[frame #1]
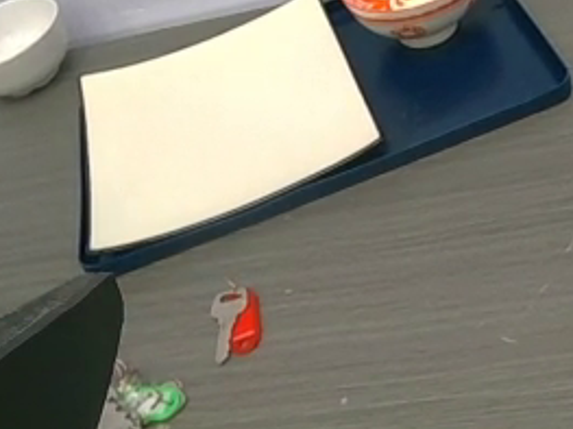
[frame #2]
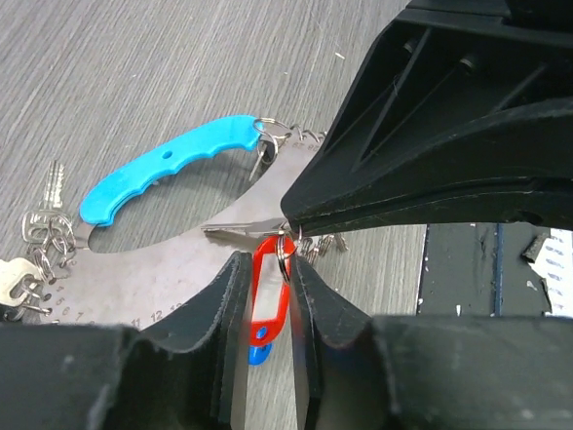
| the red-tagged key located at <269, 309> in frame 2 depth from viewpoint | 158 mm. |
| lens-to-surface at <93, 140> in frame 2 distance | 237 mm. |
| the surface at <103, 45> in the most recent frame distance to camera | 262 mm. |
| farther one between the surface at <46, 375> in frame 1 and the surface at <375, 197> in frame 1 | The surface at <375, 197> in frame 1. |
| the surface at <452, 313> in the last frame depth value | 262 mm. |
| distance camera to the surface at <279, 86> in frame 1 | 645 mm. |
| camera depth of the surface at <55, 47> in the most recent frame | 252 mm. |
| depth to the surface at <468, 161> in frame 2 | 92 mm. |
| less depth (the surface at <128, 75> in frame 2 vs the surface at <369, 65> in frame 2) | The surface at <369, 65> in frame 2. |
